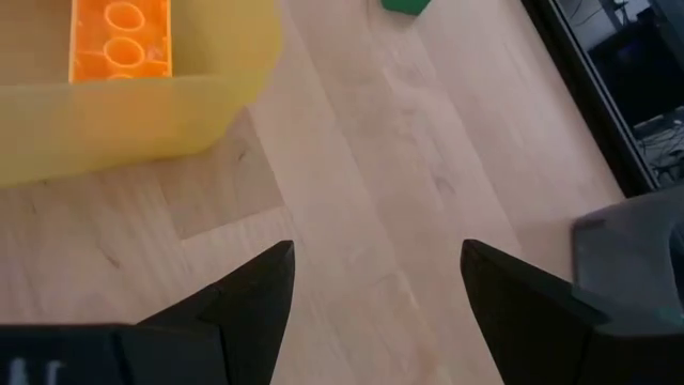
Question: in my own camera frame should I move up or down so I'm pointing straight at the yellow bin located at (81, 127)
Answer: up

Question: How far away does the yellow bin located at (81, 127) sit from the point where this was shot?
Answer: 0.091 meters

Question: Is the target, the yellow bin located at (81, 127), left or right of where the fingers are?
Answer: left

